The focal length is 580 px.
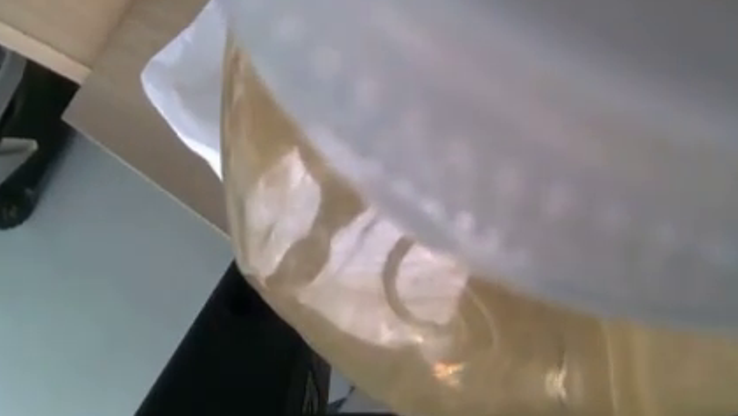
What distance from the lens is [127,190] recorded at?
163.1cm

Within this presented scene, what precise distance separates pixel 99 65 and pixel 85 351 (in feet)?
3.502

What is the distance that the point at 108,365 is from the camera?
1.475 meters

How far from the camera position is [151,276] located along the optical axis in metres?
1.507

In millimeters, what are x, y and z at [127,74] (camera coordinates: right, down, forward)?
(-249, -141, 630)

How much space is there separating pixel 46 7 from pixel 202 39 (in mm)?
357

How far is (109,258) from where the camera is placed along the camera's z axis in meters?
1.585

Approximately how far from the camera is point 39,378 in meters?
1.560

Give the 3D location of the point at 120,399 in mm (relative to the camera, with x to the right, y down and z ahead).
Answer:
(-557, 433, 1427)

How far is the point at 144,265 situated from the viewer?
5.008 feet

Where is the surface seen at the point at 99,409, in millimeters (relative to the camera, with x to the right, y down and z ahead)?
(-610, 461, 1447)

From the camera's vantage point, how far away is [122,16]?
2.258 feet

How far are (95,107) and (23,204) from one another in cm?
125.6

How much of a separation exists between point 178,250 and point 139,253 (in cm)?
11.9

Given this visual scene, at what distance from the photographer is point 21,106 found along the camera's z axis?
158.3 centimetres

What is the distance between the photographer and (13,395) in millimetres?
1581
